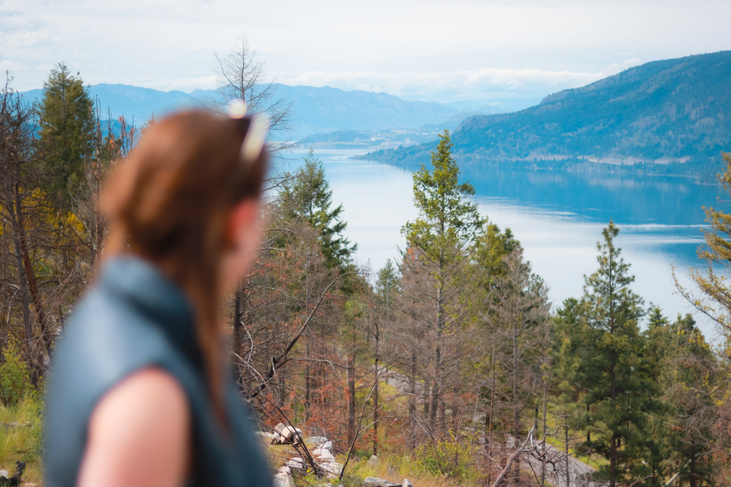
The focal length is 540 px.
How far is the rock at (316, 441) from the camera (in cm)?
934.4
